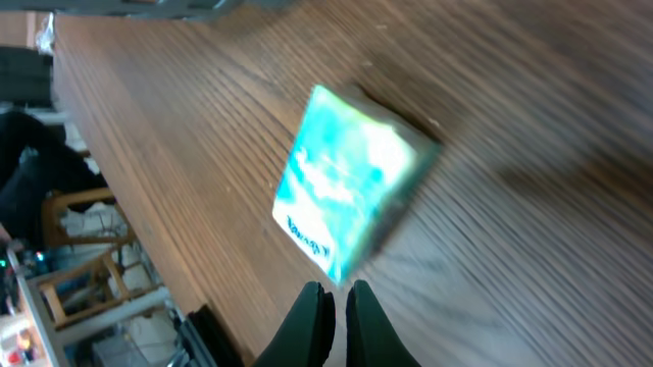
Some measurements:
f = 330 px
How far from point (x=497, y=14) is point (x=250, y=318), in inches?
9.7 inches
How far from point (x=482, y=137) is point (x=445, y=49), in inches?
1.4 inches
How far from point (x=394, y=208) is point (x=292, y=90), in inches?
3.4 inches
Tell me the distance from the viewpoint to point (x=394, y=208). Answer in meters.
0.147 meters
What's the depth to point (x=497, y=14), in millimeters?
114 millimeters
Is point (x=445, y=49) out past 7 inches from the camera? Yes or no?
no
